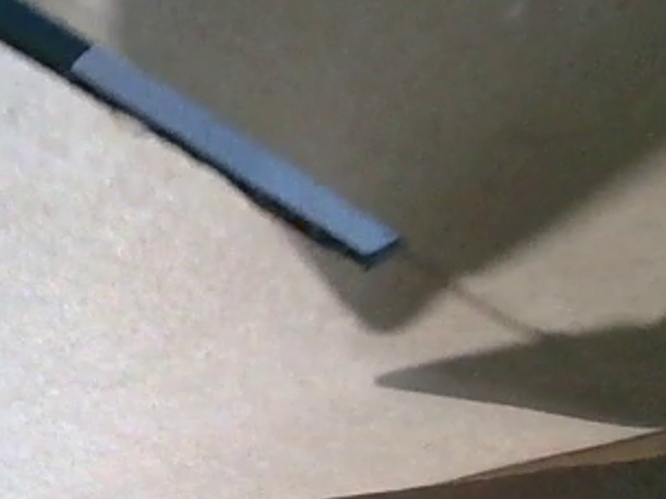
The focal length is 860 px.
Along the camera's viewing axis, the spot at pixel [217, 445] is 5 in out.
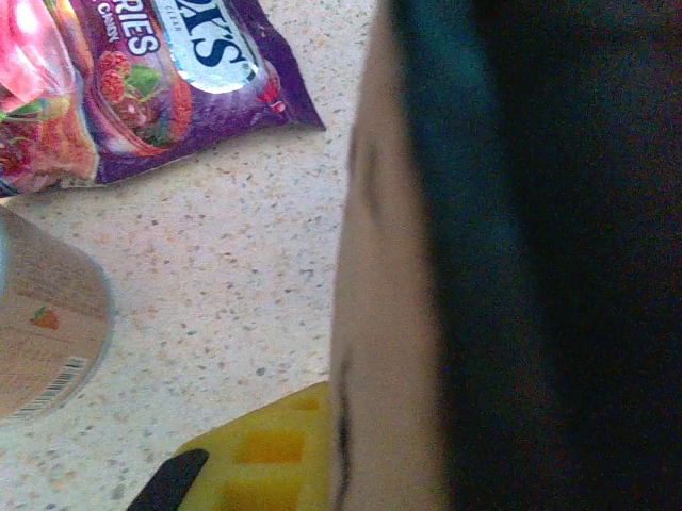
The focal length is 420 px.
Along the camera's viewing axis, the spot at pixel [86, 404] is 6 in out.
